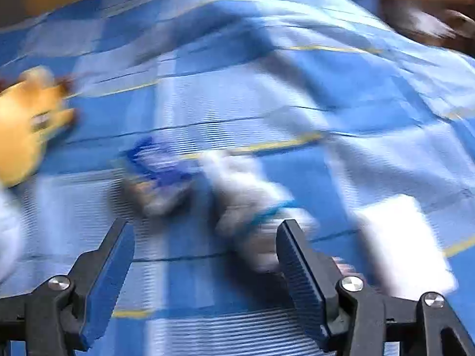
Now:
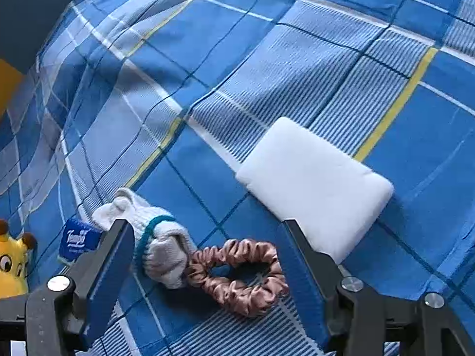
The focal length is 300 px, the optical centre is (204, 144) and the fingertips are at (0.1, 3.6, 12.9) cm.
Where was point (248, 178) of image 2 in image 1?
[368, 221]
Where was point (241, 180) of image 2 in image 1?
[357, 219]
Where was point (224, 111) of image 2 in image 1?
[361, 157]
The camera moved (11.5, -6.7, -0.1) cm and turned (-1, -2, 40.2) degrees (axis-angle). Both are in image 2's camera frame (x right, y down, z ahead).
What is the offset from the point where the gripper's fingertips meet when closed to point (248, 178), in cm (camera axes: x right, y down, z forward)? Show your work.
In image 1: (368, 221)
Lens distortion: too large to triangulate
Depth by eye ≈ 20.2 cm
Right of the camera = (x − centre x) × depth / focal length = (248 − 204) × 20.2 / 300 = 3.0 cm
Down from the camera = (y − centre y) × depth / focal length = (178 − 144) × 20.2 / 300 = 2.3 cm
From the fingertips = (right, down, depth) − fingertips = (3.0, 2.3, 20.2) − (0.1, 3.6, 12.9) = (2.9, -1.3, 7.3) cm
Between the fingers? no
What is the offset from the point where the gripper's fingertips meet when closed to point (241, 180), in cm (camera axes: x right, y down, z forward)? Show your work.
In image 1: (357, 219)
Lens distortion: too large to triangulate
Depth by eye ≈ 20.7 cm
Right of the camera = (x − centre x) × depth / focal length = (241 − 204) × 20.7 / 300 = 2.6 cm
Down from the camera = (y − centre y) × depth / focal length = (180 − 144) × 20.7 / 300 = 2.5 cm
From the fingertips = (right, down, depth) − fingertips = (2.6, 2.5, 20.7) − (0.1, 3.6, 12.9) = (2.5, -1.1, 7.8) cm
Between the fingers? no
